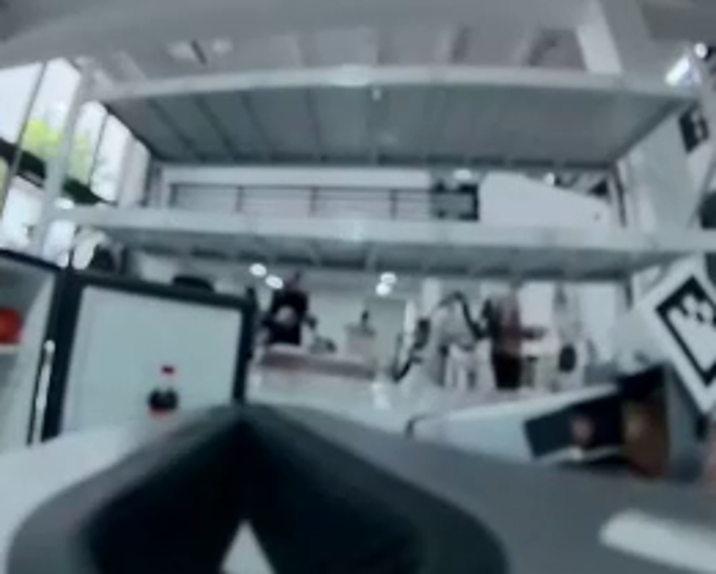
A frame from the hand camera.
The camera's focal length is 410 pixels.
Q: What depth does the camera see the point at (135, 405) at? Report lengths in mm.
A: 731 millimeters
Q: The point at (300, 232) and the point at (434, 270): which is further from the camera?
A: The point at (434, 270)
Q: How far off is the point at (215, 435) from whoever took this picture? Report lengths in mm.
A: 99 millimeters
